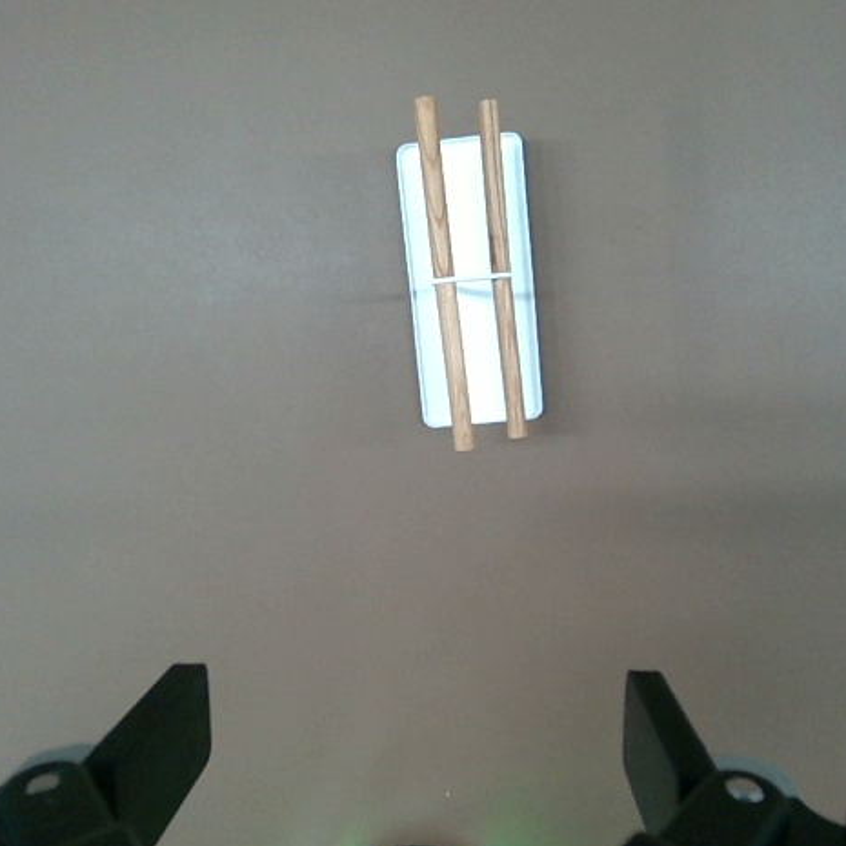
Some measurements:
- Under 0.9 metres from my fingertips to the wooden rod @ (x=490, y=122)? Return a boolean.
- True
